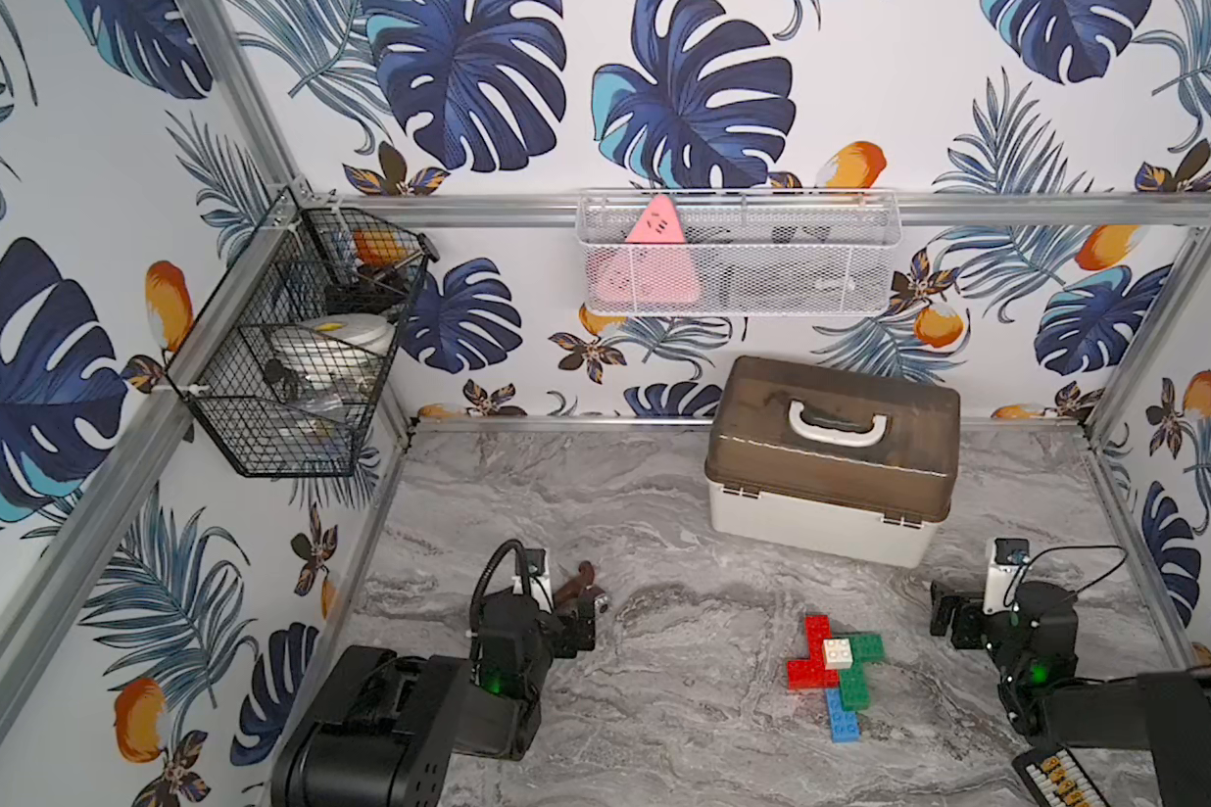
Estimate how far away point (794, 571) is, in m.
1.056
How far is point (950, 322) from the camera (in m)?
1.116
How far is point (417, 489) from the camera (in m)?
1.160
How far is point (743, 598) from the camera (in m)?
1.025
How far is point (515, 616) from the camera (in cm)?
75.7
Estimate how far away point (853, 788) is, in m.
0.864
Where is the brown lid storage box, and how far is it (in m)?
(802, 460), 0.918 m
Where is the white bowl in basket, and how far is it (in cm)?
(322, 349), 81.2 cm
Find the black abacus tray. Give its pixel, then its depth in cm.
(1057, 779), 85.0 cm
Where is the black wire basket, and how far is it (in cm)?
(286, 369), 83.4 cm
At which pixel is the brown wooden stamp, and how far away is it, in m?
(582, 586), 1.006 m
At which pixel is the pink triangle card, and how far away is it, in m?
(646, 270), 0.890 m
